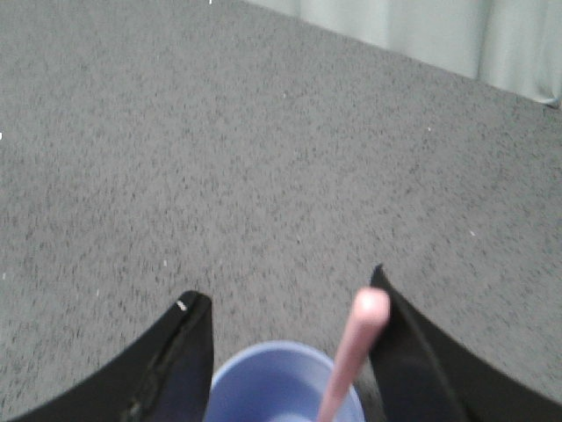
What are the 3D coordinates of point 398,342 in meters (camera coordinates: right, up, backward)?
(0.025, -0.029, -0.090)

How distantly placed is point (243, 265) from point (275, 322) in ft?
0.19

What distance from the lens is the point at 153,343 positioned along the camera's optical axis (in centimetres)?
8.5

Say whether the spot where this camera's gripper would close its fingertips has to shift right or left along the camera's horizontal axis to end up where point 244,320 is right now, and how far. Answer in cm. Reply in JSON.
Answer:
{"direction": "left", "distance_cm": 2.9}

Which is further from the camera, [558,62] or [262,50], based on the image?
[262,50]

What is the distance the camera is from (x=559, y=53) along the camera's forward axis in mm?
415

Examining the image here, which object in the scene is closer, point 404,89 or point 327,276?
point 327,276

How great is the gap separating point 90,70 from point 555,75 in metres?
0.53

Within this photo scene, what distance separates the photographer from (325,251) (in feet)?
1.22

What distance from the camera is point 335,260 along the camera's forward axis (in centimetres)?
36.7

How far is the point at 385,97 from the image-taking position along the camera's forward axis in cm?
49.0

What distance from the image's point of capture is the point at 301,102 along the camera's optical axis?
0.49m

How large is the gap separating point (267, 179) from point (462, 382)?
14.21 inches

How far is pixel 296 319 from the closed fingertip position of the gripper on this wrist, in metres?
0.23

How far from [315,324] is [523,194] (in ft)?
0.75

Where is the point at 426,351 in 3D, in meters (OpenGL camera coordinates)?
(0.027, -0.027, -0.079)

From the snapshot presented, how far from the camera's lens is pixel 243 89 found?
51.2 centimetres

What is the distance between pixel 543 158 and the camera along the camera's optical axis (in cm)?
42.2

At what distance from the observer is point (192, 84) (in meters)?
0.52

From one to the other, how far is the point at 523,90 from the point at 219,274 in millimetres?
381

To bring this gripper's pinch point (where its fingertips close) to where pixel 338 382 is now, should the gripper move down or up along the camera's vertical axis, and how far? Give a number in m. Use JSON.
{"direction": "down", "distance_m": 0.029}

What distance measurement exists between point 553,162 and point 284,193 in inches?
10.28

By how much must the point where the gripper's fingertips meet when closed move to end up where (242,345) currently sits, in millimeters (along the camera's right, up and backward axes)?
(-30, -77, -210)

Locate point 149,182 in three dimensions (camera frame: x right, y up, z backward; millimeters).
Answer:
(-128, 18, -431)

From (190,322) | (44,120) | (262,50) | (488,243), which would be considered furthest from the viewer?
(262,50)

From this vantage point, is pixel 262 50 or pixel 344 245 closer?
pixel 344 245

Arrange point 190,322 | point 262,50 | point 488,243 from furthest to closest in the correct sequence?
point 262,50, point 488,243, point 190,322
